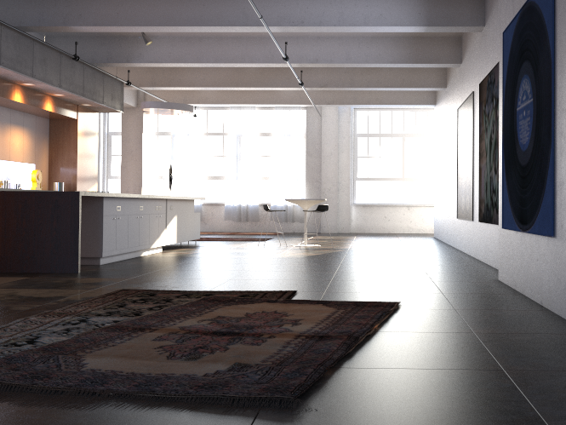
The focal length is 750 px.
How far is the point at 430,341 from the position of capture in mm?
4496

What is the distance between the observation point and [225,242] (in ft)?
54.6

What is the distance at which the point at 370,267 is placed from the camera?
32.4 feet

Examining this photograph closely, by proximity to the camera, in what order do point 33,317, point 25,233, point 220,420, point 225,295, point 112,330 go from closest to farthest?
point 220,420, point 112,330, point 33,317, point 225,295, point 25,233

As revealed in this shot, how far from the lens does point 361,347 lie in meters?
4.35

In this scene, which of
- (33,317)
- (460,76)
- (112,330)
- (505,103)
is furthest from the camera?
(460,76)

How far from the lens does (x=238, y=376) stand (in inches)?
138

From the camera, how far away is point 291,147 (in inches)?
890

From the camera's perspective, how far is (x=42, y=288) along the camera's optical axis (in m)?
7.52

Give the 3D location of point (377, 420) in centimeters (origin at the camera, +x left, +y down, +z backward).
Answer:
(-36, 79, -287)

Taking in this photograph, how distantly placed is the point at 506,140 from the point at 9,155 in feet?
29.6

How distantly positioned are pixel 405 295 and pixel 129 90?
46.9ft

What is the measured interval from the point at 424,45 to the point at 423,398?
37.6 ft

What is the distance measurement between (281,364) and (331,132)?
18.9 meters

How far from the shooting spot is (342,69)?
1683cm

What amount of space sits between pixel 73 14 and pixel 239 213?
1169 cm

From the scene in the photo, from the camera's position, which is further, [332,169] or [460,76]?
[332,169]

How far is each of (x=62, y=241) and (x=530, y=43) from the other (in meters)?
5.76

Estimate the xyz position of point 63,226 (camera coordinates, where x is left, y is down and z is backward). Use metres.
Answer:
(2.57, 0.16, -9.15)

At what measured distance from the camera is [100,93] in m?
14.6

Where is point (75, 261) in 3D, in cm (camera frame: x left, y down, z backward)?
(242, 57, -914)

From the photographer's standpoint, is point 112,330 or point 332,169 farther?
point 332,169

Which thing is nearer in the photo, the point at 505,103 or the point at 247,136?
the point at 505,103
